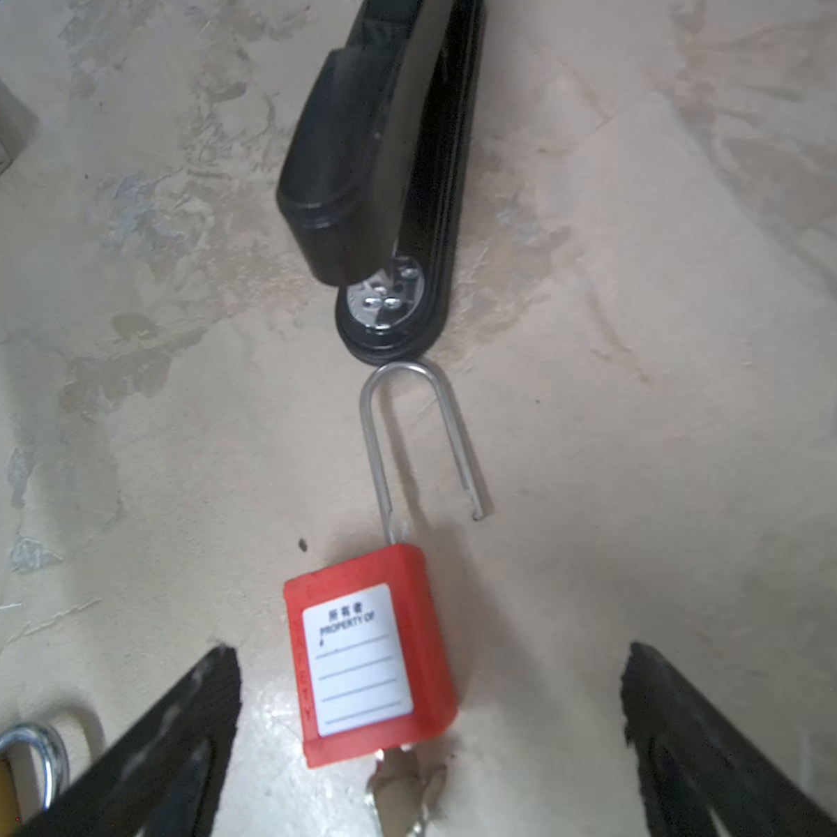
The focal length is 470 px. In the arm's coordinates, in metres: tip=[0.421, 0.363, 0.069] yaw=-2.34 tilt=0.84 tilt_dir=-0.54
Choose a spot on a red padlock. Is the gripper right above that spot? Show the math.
Red padlock: pixel (368, 664)
Where the gripper would land: (468, 653)
Offset right in the image ≈ -0.023 m
Offset up in the image ≈ -0.001 m
Image right, in the arm's axes = (cos(yaw), sin(yaw)) = (cos(-2.34), sin(-2.34)) = (-0.696, -0.718)
Image up, in the arm's axes = (-sin(yaw), cos(yaw)) = (0.718, -0.696)
Move = offset right * image right + offset up * image up = -0.023 * (-0.696, -0.718) + (-0.001) * (0.718, -0.696) = (0.015, 0.017) m
New position = tip + move = (0.421, 0.363) + (0.015, 0.017) = (0.436, 0.380) m
Distance to move = sqrt(0.015^2 + 0.017^2) = 0.023 m
Lined up (within 0.02 m)? 0.023 >= 0.02, so no
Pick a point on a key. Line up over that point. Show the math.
Key: pixel (400, 787)
Where the gripper would land: (468, 653)
Offset right in the image ≈ -0.016 m
Offset up in the image ≈ -0.028 m
Image right, in the arm's axes = (cos(yaw), sin(yaw)) = (cos(-2.34), sin(-2.34)) = (-0.696, -0.718)
Image up, in the arm's axes = (-sin(yaw), cos(yaw)) = (0.718, -0.696)
Move = offset right * image right + offset up * image up = -0.016 * (-0.696, -0.718) + (-0.028) * (0.718, -0.696) = (-0.009, 0.031) m
New position = tip + move = (0.421, 0.363) + (-0.009, 0.031) = (0.412, 0.394) m
Distance to move = sqrt((-0.009)^2 + 0.031^2) = 0.032 m
Already lined up (within 0.02 m)? 0.032 >= 0.02, so no
